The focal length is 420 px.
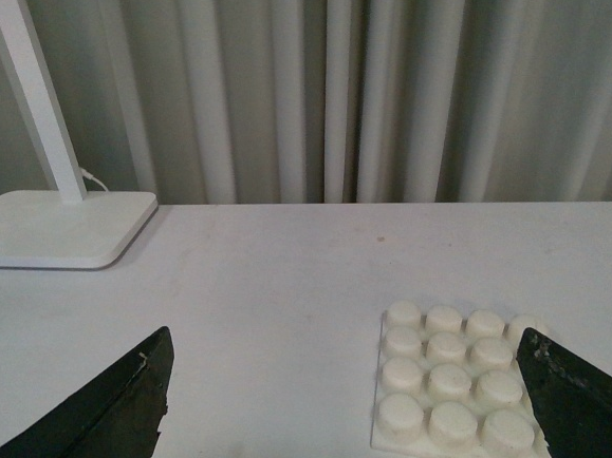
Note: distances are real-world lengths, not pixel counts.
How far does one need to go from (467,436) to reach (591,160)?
0.478 meters

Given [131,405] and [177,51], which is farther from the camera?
[177,51]

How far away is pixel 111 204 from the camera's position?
1.768 feet

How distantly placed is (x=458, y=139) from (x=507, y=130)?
63 mm

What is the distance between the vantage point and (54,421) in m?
0.066

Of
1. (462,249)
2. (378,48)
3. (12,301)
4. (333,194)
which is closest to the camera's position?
(12,301)

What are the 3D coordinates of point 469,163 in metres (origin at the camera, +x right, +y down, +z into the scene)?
(0.224, -0.090, 0.579)

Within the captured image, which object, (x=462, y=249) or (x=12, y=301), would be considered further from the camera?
(x=462, y=249)

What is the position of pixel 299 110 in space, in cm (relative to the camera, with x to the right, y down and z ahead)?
(-0.8, -15.5, 55.5)

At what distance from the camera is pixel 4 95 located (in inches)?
22.42

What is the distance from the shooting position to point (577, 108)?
55.2cm

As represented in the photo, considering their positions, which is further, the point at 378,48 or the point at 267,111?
the point at 267,111

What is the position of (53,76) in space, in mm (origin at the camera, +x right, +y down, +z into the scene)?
(-333, -201, 554)

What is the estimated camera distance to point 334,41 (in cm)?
50.9

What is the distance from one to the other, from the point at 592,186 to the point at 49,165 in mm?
760

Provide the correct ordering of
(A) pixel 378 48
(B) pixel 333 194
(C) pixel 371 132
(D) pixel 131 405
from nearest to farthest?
(D) pixel 131 405 < (A) pixel 378 48 < (C) pixel 371 132 < (B) pixel 333 194

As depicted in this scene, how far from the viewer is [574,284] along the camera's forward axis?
407 mm

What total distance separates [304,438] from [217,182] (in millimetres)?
413

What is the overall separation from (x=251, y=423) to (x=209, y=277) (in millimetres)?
181

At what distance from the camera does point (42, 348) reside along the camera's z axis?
332 mm

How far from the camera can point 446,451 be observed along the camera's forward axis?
0.258m

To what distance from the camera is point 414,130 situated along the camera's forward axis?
0.565 meters

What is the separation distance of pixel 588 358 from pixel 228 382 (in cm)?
27.8
